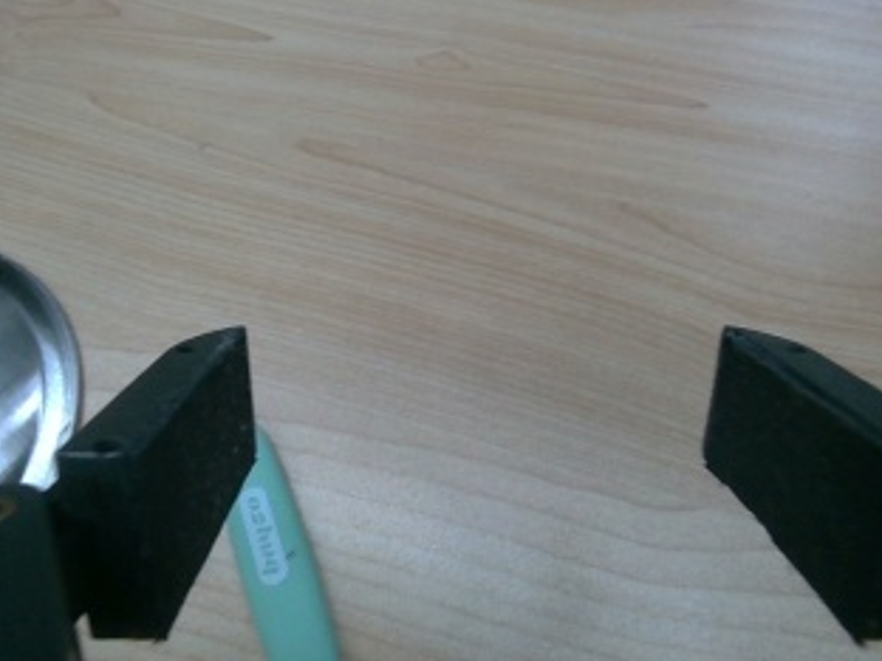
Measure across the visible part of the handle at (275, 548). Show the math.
Real size ≈ 1.8 cm
Edge pixels: (238, 559), (308, 539)
Apparent size = √((308 − 238)² + (559 − 539)²) = 73 px
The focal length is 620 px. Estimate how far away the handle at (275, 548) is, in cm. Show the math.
Depth = focal length × real size / apparent size = 620 × 1.8 / 73 = 15.3 cm
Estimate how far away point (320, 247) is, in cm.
20.0
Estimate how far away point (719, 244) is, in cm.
19.7
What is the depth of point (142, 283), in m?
0.195
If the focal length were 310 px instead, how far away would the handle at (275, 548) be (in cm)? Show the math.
Depth = focal length × real size / apparent size = 310 × 1.8 / 73 = 7.6 cm
